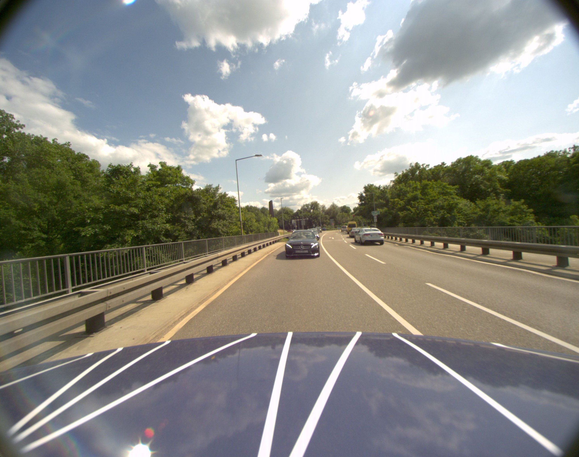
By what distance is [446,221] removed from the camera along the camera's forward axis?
30.6 metres

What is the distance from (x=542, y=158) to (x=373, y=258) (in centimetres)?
6225

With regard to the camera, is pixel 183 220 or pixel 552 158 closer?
pixel 183 220

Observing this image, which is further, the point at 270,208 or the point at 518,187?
the point at 270,208

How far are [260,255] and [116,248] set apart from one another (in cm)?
973

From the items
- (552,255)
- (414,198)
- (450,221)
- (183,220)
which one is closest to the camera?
(552,255)

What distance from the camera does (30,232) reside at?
67.1ft

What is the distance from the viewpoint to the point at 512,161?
160 ft

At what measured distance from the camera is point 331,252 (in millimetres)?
13580

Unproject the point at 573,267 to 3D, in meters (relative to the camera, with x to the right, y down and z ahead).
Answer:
(9.01, 1.16, 6.49)

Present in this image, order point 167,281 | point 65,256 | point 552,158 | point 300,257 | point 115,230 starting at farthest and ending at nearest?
point 552,158, point 65,256, point 115,230, point 300,257, point 167,281

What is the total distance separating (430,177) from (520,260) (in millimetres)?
51434

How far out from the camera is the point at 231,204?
22.0 metres

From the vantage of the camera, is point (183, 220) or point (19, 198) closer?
point (183, 220)

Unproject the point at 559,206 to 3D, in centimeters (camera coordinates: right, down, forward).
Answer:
(5165, -462, 3914)

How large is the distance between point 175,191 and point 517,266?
2405cm

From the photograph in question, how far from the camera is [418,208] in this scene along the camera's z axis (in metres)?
31.6

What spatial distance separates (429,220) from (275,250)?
84.3 ft

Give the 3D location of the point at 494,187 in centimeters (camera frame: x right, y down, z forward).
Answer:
(4477, -955, 4468)

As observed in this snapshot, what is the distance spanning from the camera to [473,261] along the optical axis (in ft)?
28.1

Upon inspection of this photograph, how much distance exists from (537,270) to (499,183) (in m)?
58.2

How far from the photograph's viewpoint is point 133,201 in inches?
617

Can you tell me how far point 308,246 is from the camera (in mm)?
11263
